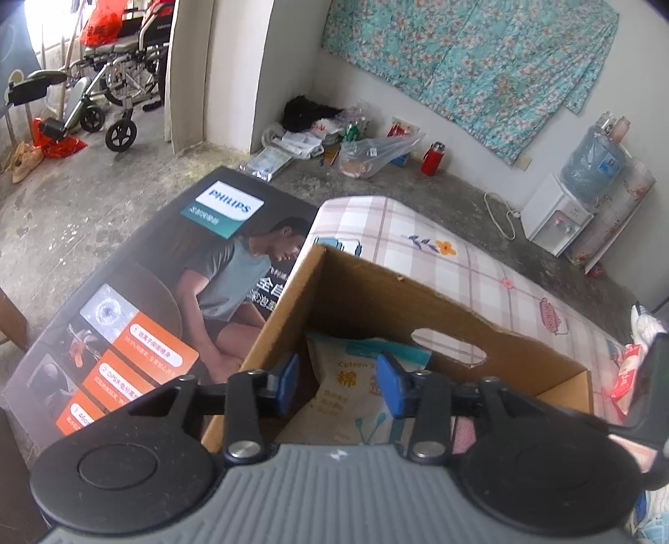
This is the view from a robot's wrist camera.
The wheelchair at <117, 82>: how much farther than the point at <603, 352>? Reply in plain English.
Depth difference is 53.2 centimetres.
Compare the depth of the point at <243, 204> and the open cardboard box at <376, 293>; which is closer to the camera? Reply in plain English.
The open cardboard box at <376, 293> is closer to the camera.
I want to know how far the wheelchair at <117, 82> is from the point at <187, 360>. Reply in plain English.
~150.2 centimetres
